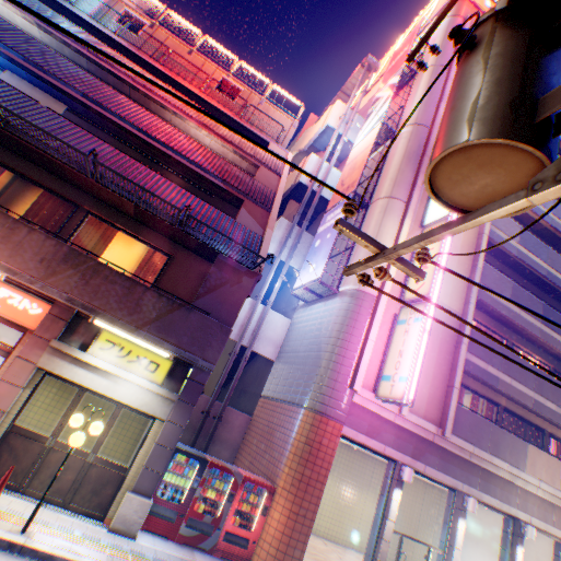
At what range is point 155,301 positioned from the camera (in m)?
9.13

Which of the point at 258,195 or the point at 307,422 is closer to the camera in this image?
the point at 307,422

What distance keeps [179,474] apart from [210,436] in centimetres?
357

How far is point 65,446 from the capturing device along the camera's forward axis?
28.5 feet

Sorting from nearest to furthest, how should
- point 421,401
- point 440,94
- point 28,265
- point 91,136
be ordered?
point 28,265
point 91,136
point 421,401
point 440,94

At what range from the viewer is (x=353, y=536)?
18.6m

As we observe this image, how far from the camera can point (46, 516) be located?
25.8 ft

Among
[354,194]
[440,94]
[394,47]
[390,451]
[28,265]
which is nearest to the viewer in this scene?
[28,265]

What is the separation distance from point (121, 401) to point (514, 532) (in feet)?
48.2

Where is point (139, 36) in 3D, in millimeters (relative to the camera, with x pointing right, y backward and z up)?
(-7649, -18288, 13212)

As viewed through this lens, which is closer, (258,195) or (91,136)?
(91,136)

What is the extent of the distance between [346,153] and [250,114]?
684 cm

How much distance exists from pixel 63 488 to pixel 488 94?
11.0 metres

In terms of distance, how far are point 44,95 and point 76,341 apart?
9.13 metres

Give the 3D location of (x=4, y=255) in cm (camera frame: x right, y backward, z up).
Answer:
(-641, -804, 60)

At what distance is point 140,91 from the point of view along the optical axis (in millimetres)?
14550

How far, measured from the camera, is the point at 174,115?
15086 mm

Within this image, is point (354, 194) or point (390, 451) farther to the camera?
point (354, 194)

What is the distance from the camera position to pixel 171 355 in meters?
9.44

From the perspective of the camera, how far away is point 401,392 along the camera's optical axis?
1068cm

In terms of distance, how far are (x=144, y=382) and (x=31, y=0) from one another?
55.5 feet

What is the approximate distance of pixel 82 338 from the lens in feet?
30.4

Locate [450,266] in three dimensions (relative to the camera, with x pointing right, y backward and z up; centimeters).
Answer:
(711, -1478, 62)
